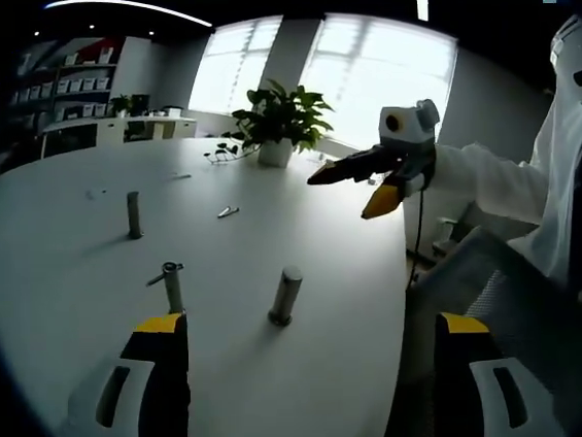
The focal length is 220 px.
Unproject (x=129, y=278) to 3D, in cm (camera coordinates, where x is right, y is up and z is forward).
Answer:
(-19.2, -6.8, 19.7)

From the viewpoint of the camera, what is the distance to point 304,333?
0.207 metres

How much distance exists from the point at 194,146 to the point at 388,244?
36.05 inches

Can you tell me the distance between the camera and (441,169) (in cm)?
25.2

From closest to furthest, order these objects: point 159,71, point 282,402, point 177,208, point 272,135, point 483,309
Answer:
point 282,402 < point 483,309 < point 177,208 < point 272,135 < point 159,71

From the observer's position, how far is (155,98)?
12.906 feet

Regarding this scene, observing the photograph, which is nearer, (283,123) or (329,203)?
(329,203)

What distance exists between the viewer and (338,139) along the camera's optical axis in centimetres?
235.7

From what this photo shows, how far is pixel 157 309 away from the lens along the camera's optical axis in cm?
17.9

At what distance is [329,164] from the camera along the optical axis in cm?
31.5

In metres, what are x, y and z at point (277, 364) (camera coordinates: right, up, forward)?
(-0.015, -0.132, 0.166)

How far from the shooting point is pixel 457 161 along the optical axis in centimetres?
23.9

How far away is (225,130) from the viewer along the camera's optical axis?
313.8 centimetres

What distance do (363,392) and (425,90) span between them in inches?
101.87

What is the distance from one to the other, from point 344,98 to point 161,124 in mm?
2709

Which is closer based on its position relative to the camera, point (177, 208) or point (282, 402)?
point (282, 402)

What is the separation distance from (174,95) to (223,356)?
16.534ft

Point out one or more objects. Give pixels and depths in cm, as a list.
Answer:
- potted plant (278, 126): 77.9 cm
